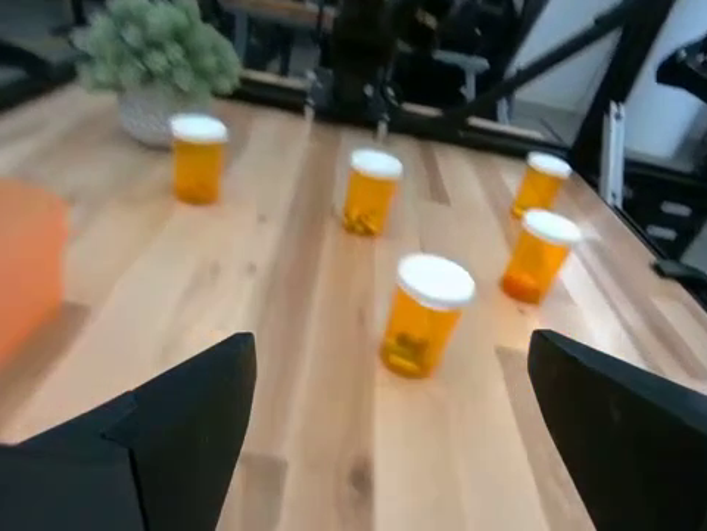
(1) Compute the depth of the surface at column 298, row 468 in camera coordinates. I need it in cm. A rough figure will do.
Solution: I'd say 24 centimeters.
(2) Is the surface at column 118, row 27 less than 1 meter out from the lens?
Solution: Yes.
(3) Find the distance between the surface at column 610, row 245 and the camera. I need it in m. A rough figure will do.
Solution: Roughly 0.53 meters from the viewpoint.
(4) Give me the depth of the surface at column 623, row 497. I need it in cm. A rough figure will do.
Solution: It's 7 centimeters away.
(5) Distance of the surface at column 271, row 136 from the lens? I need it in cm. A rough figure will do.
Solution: It's roughly 60 centimeters from the lens.
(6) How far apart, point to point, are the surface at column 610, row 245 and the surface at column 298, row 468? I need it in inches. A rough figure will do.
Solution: Close to 18 inches.
